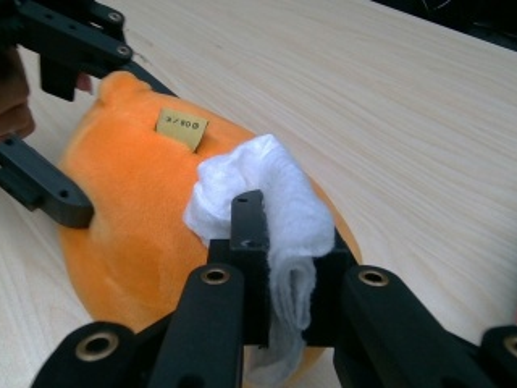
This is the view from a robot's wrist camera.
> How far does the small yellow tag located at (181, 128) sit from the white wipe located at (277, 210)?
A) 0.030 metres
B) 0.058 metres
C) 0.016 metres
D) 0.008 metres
B
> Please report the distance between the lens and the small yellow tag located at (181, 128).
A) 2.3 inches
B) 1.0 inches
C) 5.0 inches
C
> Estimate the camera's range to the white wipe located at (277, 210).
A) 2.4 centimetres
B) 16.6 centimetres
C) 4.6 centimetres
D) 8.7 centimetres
D
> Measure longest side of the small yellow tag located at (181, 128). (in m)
0.017 metres
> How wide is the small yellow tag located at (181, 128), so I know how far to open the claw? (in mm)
10 millimetres
